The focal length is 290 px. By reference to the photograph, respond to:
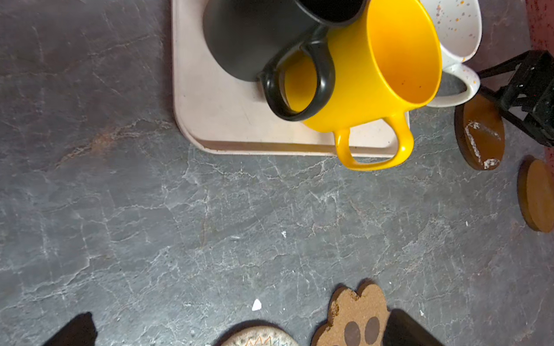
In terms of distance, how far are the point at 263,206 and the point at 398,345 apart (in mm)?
171

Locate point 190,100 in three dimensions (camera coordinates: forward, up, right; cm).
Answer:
(22.4, 5.3, -6.9)

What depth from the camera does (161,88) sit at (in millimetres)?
215

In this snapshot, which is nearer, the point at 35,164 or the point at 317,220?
the point at 35,164

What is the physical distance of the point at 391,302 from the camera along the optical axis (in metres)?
0.34

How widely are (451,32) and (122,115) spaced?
0.999 feet

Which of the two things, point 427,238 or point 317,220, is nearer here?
point 317,220

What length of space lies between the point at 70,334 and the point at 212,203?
0.511ft

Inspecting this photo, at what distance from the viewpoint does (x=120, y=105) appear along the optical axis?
19.7 cm

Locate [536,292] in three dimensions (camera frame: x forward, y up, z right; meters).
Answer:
(0.525, -0.172, 0.399)

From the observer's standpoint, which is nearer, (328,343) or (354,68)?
(354,68)

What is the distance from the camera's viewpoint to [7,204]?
0.16 meters

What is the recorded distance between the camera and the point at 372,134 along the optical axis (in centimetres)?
33.7

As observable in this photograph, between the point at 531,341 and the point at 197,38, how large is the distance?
2.000 ft

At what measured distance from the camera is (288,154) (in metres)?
0.26

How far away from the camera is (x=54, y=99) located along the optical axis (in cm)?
17.5

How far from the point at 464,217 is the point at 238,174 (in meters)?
0.34

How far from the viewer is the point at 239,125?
247mm

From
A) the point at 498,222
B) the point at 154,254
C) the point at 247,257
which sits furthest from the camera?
the point at 498,222

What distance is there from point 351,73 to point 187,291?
0.19 meters

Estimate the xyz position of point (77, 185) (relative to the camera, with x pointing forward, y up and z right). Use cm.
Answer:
(18.0, -0.7, -13.1)

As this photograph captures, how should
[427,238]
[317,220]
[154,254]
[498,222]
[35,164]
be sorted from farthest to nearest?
1. [498,222]
2. [427,238]
3. [317,220]
4. [154,254]
5. [35,164]

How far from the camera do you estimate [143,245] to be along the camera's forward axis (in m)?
0.20
